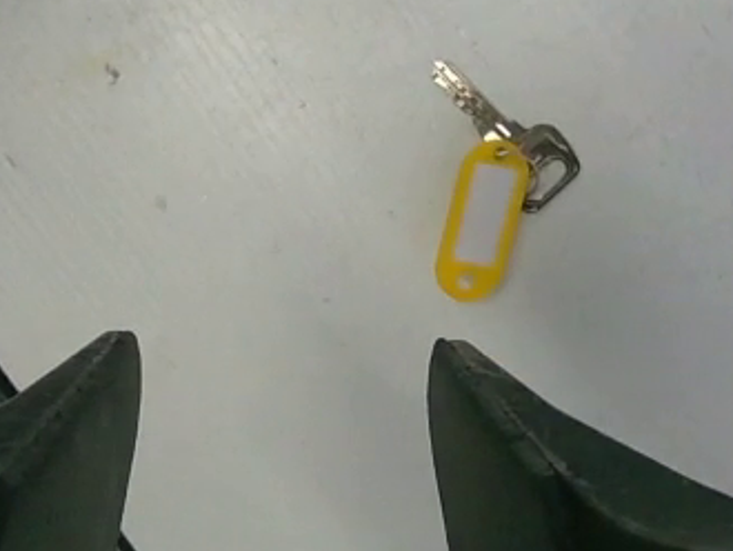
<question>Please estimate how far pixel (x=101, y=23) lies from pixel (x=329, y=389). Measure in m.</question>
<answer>0.14</answer>
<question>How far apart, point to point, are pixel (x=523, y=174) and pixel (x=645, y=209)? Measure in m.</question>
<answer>0.04</answer>
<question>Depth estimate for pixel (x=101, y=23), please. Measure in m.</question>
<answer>0.28</answer>
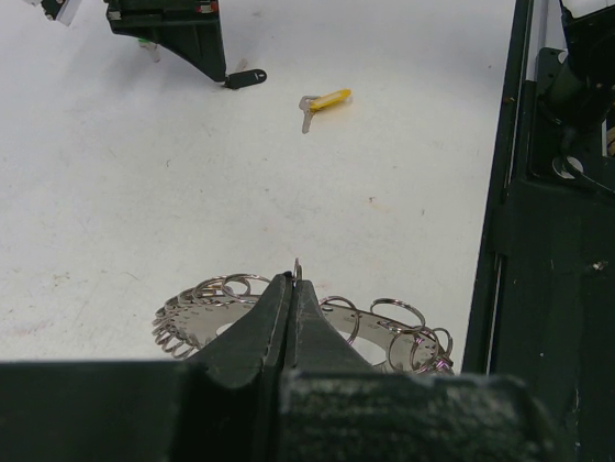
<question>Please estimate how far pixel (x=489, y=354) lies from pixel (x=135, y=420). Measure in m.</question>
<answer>0.36</answer>
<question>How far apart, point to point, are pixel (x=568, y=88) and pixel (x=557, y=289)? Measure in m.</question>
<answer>0.20</answer>
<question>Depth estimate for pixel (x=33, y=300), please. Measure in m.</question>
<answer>0.37</answer>
